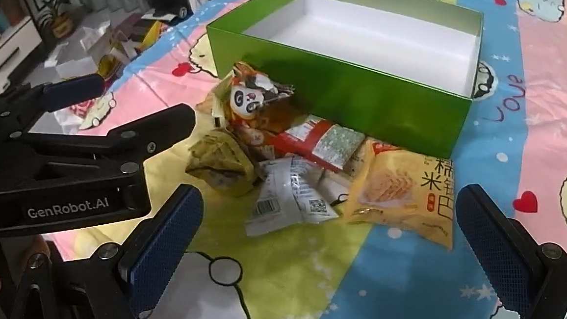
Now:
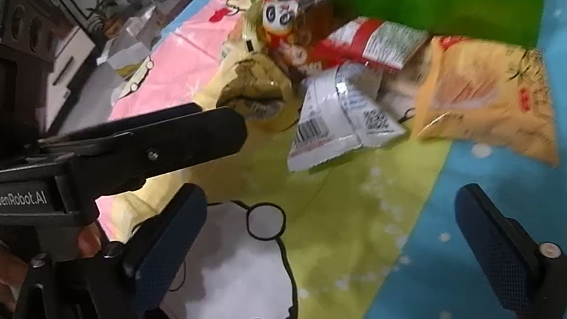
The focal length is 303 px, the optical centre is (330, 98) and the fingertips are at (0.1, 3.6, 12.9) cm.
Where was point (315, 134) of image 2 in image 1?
[270, 210]
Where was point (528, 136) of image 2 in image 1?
[431, 228]
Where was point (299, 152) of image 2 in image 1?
[255, 222]
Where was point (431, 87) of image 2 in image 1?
[361, 183]
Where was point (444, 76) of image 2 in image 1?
[372, 177]
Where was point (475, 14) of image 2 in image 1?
[404, 126]
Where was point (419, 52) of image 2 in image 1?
[355, 151]
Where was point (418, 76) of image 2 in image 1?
[352, 170]
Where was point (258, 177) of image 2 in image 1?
[219, 236]
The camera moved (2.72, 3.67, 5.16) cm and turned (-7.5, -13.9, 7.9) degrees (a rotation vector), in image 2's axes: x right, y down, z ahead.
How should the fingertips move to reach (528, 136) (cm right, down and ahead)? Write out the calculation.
Same point in image 1: (431, 228)
Lens distortion: too large to triangulate
Estimated depth ≈ 13.5 cm
Right of the camera ≈ 10.5 cm
Down from the camera ≈ 2.0 cm
From the fingertips = (right, down, depth) − fingertips = (10.5, 2.0, 13.5) − (0.1, 3.6, 12.9) = (10.4, -1.6, 0.6) cm
Would the fingertips close on that exact spot? no
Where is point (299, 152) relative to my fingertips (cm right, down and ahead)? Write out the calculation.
Same point in image 1: (255, 222)
Lens distortion: too large to triangulate
Estimated depth ≈ 18.0 cm
Right of the camera = (x − centre x) × depth / focal length = (299 − 330) × 18.0 / 303 = -1.8 cm
Down from the camera = (y − centre y) × depth / focal length = (152 − 98) × 18.0 / 303 = 3.2 cm
From the fingertips = (right, down, depth) − fingertips = (-1.8, 3.2, 18.0) − (0.1, 3.6, 12.9) = (-1.9, -0.4, 5.1) cm
Would the fingertips close on that exact spot? no
